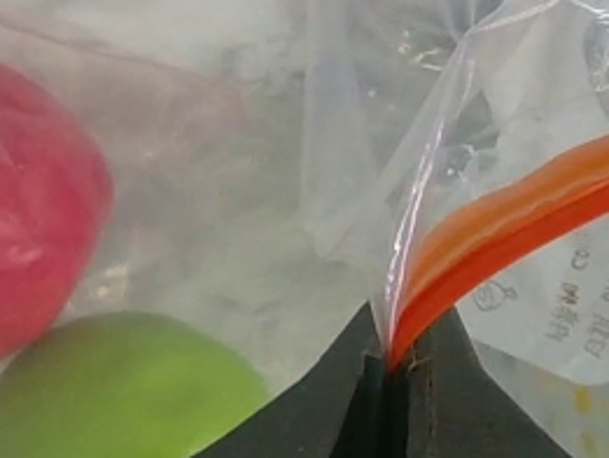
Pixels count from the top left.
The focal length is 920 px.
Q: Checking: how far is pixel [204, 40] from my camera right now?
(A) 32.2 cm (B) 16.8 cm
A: A
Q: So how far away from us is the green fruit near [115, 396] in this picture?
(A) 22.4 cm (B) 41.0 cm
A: A
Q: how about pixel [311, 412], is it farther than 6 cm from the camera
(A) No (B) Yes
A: B
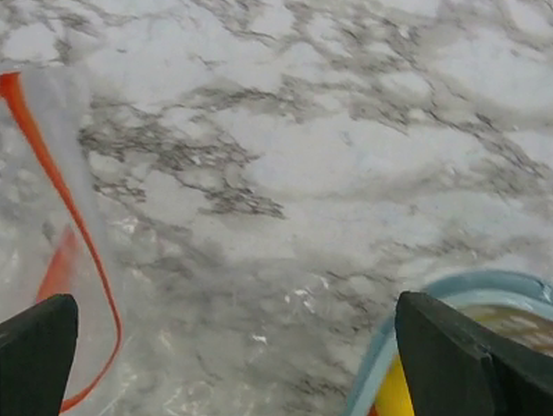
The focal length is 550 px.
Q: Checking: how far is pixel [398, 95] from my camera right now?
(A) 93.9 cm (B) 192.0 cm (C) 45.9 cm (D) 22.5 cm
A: C
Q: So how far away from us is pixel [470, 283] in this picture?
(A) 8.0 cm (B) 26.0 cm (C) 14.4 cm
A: B
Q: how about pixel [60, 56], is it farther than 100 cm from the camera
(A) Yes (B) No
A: B
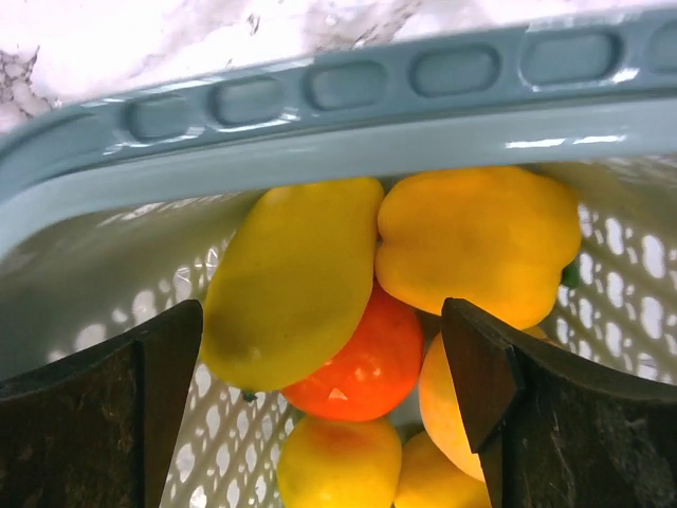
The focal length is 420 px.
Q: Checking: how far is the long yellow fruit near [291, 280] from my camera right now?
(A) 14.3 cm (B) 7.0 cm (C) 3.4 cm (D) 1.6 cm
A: A
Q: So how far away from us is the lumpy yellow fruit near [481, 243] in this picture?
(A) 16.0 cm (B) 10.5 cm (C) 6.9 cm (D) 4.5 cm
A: A
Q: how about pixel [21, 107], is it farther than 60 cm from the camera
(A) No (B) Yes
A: A
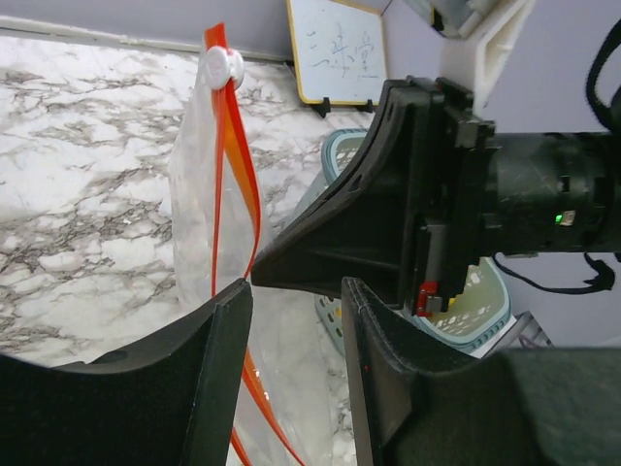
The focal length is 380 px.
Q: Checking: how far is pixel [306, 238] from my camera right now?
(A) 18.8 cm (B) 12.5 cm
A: A
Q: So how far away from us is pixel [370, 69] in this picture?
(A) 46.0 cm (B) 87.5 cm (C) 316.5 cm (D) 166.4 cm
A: B
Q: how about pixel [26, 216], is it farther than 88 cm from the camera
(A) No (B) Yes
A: A
